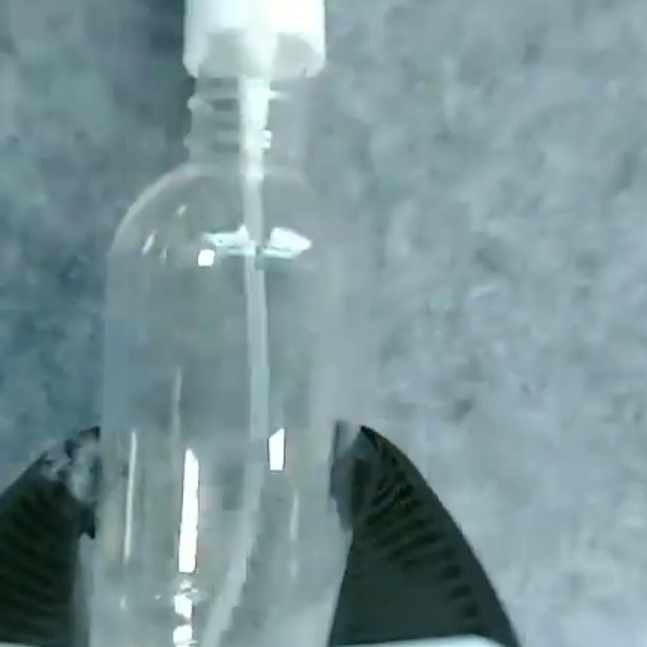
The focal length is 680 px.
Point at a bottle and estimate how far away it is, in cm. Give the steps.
Location: (219, 550)
Edges: (105, 318), (329, 318)
Span in pixels = 329 - 105 = 224 px
True span ~ 4.1 cm
Depth = focal length * true span / span in pixels = 680 * 4.1 / 224 = 12.4 cm
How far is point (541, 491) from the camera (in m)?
0.141
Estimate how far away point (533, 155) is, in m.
0.133
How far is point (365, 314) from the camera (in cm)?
13.1
